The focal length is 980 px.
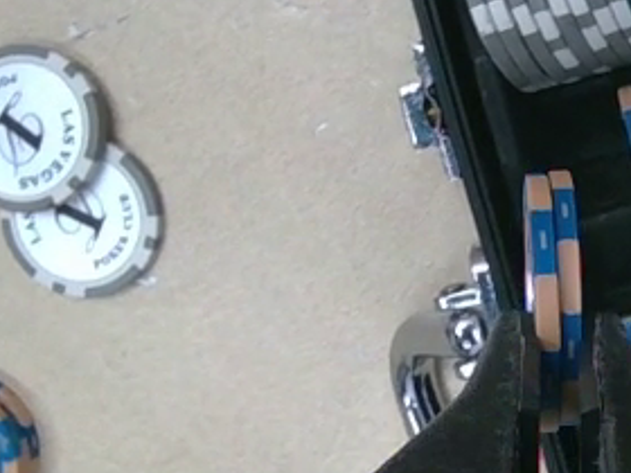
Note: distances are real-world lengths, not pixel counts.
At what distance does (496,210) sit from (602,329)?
0.227 feet

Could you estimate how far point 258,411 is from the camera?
256 mm

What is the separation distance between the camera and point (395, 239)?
0.780ft

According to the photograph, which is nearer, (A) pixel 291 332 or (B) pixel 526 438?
(B) pixel 526 438

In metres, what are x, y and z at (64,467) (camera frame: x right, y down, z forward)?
(-0.061, 0.059, 0.274)

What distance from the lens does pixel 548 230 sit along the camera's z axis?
0.454 feet

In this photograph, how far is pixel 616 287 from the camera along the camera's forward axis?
0.195 meters

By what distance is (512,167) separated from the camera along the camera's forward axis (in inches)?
7.30

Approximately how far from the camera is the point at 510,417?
0.097 m

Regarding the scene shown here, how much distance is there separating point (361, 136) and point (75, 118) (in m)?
0.067

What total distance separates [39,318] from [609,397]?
0.194 m

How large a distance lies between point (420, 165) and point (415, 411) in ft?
0.191

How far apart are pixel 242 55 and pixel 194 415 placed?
0.296 feet

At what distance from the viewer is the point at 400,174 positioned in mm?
235

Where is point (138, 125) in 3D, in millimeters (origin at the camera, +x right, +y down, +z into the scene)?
(-40, -27, 253)

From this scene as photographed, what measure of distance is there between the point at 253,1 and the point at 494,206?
0.083 m

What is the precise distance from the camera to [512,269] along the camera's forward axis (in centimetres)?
19.5

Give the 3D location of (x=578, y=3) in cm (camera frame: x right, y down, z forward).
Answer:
(4.7, -4.3, 17.3)

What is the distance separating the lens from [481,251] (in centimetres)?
19.6
